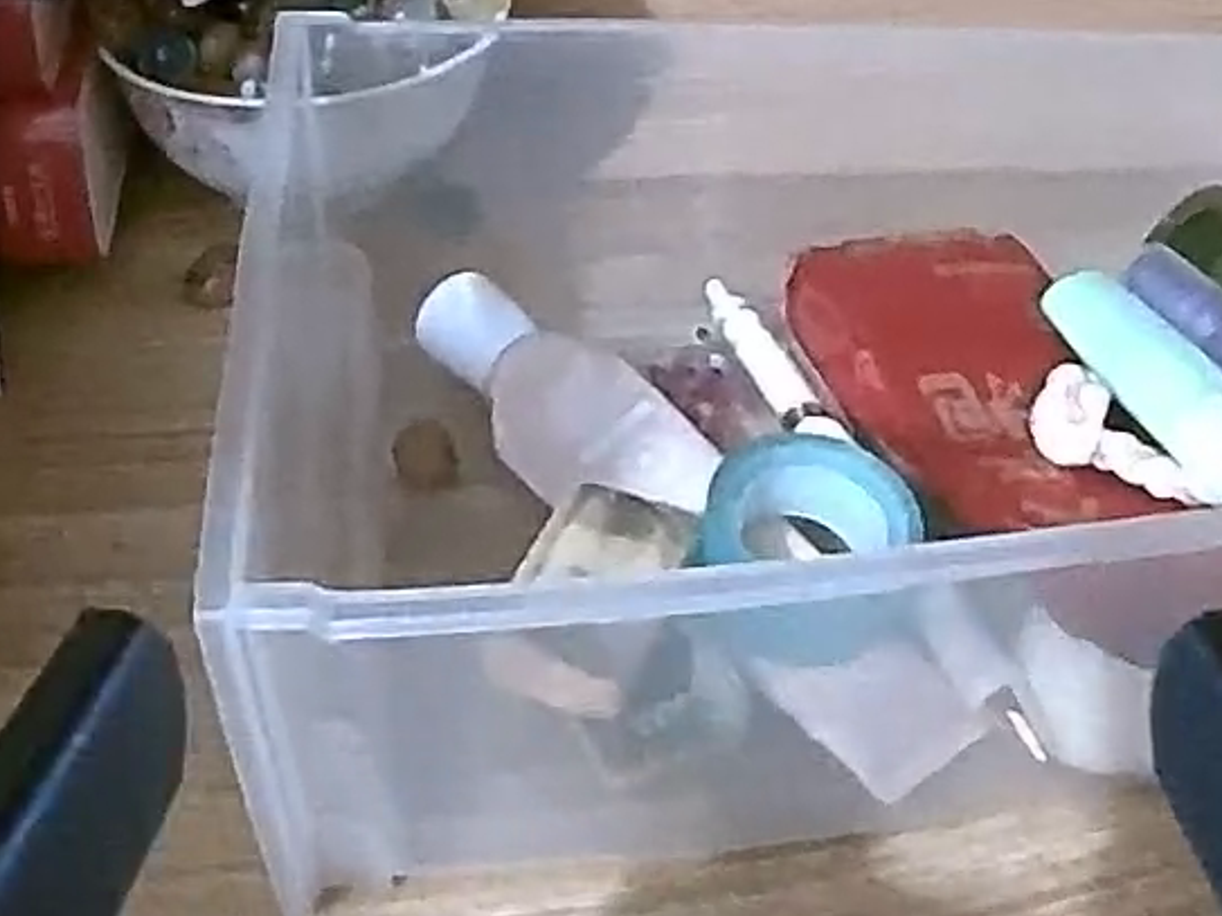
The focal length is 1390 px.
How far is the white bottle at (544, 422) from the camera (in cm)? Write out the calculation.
Real size ≈ 3.2 cm
Endpoints: (507, 466), (608, 351)
Size in pixels = √((608 − 507)² + (466 − 351)²) = 153 px
Depth = focal length × real size ÷ size in pixels = 1390 × 3.2 ÷ 153 = 29.1 cm
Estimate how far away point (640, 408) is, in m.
0.280
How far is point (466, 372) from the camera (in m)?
0.292
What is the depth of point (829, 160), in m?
0.323
